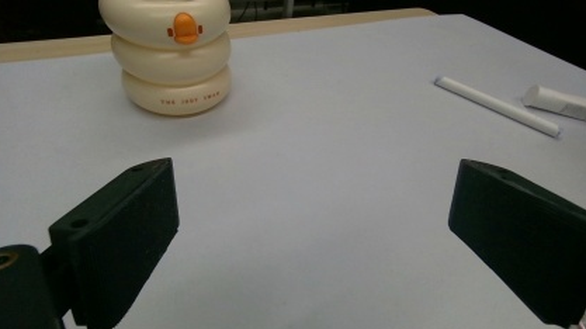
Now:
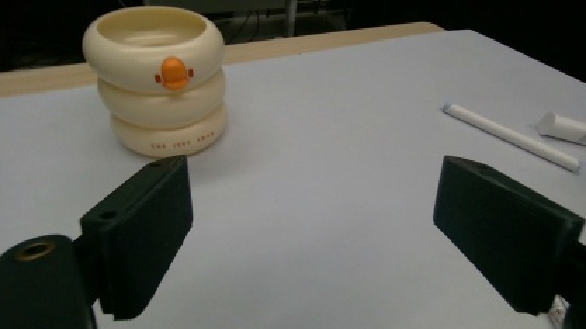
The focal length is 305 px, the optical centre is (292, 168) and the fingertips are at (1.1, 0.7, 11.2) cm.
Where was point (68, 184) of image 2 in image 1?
[81, 136]
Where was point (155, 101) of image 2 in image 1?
[165, 57]
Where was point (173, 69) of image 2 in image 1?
[184, 24]
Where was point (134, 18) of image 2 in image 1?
out of view
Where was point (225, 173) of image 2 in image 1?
[230, 130]
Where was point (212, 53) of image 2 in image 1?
[220, 13]
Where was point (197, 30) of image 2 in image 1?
out of view
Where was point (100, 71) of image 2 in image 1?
[114, 25]
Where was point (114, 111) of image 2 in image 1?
[126, 68]
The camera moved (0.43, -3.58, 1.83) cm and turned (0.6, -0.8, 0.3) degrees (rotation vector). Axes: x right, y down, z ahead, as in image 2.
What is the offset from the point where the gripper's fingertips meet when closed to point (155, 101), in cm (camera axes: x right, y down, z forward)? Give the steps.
In image 1: (165, 57)
Lens distortion: small
Without the rotation = (165, 57) rotated by (-0.6, 0.8, -0.3) degrees = (170, 62)
Disparity in y = 62 - 101 = -39 px
Pixels from centre = 62 - 168 = -106 px
Depth = (focal length * move down - pixels from centre * move ahead) / disparity = (305 * (-3.58) - (-106) * 1.83) / (-39) = (-1091.9 - (-193.98)) / (-39) = -897.92 / (-39) = 23.0 cm
Right of the camera = (x - centre x) * depth / focal length = (155 - 292) * 23.0 / 305 = -10.3 cm
Down from the camera = (y - centre y) * depth / focal length = (101 - 168) * 23.0 / 305 = -5.1 cm
Offset = (right, down, depth) - fingertips = (-10.3, -5.1, 23.0) - (1.1, 0.7, 11.2) = (-11.4, -5.8, 11.8) cm
Between the fingers? no
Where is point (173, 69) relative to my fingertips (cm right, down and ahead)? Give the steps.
In image 1: (184, 24)
Lens distortion: small
Without the rotation = (184, 24) rotated by (-0.6, 0.8, -0.3) degrees = (189, 29)
Disparity in y = 29 - 69 = -40 px
Pixels from centre = 29 - 168 = -139 px
Depth = (focal length * move down - pixels from centre * move ahead) / disparity = (305 * (-3.58) - (-139) * 1.83) / (-40) = (-1091.9 - (-254.37)) / (-40) = -837.53 / (-40) = 20.9 cm
Right of the camera = (x - centre x) * depth / focal length = (173 - 292) * 20.9 / 305 = -8.2 cm
Down from the camera = (y - centre y) * depth / focal length = (69 - 168) * 20.9 / 305 = -6.8 cm
Offset = (right, down, depth) - fingertips = (-8.2, -6.8, 20.9) - (1.1, 0.7, 11.2) = (-9.3, -7.5, 9.7) cm
Between the fingers? no
